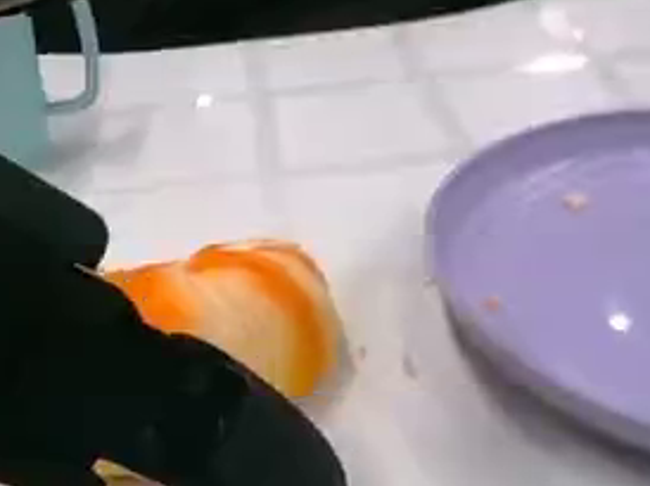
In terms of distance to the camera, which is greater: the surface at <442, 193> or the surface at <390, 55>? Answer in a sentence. The surface at <390, 55> is farther.
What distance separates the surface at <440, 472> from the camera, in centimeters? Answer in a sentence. The depth is 26.5 centimetres.
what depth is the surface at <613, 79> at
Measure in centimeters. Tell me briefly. Around 48.4 centimetres.
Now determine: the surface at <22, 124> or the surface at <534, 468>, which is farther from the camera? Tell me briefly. The surface at <22, 124>.
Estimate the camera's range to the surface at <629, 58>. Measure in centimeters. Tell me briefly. Around 50.8 centimetres.
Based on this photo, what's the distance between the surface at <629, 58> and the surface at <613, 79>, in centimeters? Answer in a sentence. They're about 3.3 centimetres apart.
